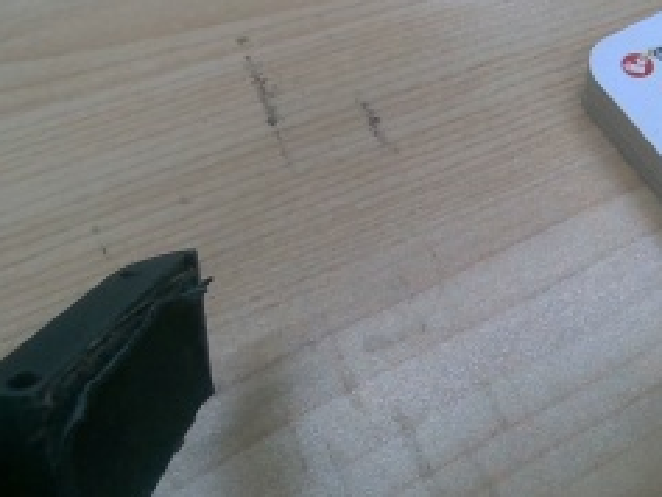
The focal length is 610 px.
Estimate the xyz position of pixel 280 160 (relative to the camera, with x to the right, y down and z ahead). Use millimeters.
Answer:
(-11, -20, 138)

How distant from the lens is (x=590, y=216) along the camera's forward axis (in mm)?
121

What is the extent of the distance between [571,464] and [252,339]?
0.063 meters

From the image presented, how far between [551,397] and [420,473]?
0.090 feet

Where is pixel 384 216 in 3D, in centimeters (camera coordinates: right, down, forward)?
(1.2, -0.7, 12.8)

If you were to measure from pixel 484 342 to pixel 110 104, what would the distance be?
10.3 cm

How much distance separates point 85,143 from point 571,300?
0.113m

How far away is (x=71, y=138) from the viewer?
14.8 cm

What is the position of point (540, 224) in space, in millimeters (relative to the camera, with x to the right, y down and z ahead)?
(44, -5, 122)

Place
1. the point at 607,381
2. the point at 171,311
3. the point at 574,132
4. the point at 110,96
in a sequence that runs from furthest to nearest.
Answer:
the point at 110,96
the point at 574,132
the point at 607,381
the point at 171,311

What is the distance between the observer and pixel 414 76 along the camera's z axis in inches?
5.65

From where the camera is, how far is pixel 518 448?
10.4 centimetres

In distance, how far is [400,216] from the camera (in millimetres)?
128

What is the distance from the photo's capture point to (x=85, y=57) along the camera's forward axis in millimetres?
159

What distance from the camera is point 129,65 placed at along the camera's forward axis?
156mm

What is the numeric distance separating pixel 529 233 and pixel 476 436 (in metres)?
0.043

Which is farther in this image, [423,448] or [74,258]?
[74,258]

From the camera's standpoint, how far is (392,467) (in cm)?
10.6

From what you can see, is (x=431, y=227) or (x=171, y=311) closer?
(x=171, y=311)

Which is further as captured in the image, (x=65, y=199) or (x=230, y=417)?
(x=65, y=199)

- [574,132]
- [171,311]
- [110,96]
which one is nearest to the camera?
[171,311]

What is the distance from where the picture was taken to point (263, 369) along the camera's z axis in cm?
11.7

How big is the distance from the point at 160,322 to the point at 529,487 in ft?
0.221
